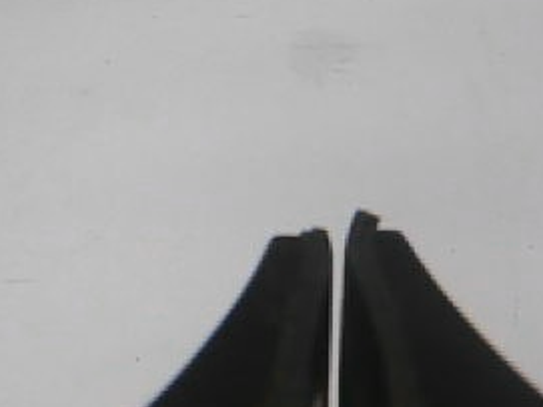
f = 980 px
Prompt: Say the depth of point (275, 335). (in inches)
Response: Maybe 3.8 inches.

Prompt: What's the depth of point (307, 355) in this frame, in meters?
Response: The camera is 0.095 meters from point (307, 355).

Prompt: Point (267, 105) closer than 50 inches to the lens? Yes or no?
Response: yes

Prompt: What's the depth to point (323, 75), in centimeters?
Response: Close to 54.1 centimeters.

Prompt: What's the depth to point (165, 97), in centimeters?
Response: I'd say 54.4 centimeters.

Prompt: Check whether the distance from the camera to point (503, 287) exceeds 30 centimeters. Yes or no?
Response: yes

